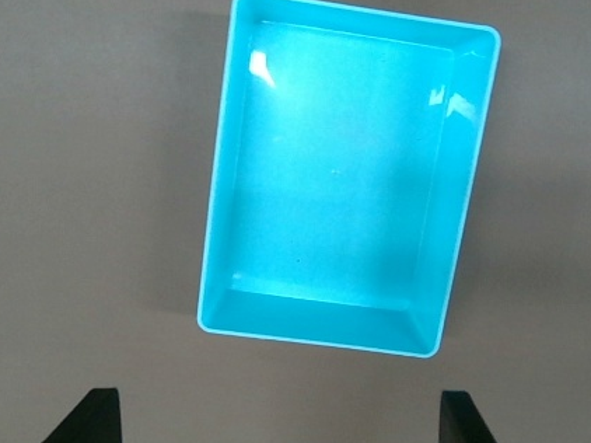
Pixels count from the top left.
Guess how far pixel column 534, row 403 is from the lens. 66.5 cm
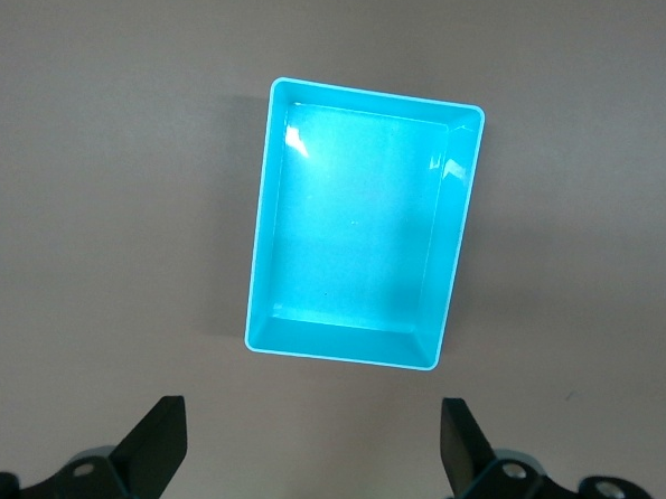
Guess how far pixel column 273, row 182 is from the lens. 55.5 cm
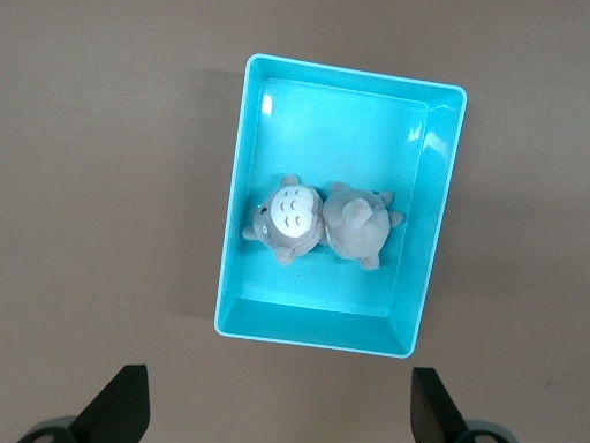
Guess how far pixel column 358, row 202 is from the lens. 50.6 cm
